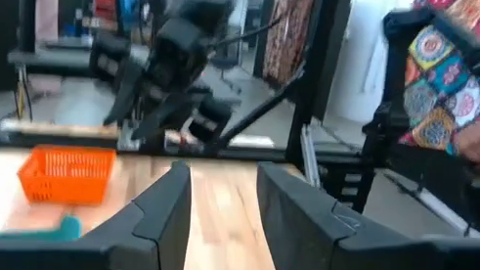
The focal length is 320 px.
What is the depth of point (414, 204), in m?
2.564
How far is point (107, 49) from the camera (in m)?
0.376
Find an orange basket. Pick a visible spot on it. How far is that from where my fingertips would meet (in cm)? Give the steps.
Where the fingertips would meet: pixel (225, 175), depth ≈ 11.0 cm
Orange basket: pixel (77, 168), depth ≈ 62.6 cm
Ahead = object depth - fingertip depth = 62.6 - 11.0 = 51.6 cm
Right of the fingertips ≈ -24.5 cm
Down from the fingertips ≈ 7.8 cm
Straight-line distance = sqrt(ahead^2 + right^2 + down^2) = sqrt(51.6^2 + (-24.5)^2 + 7.8^2) = 57.7 cm
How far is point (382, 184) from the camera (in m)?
2.852
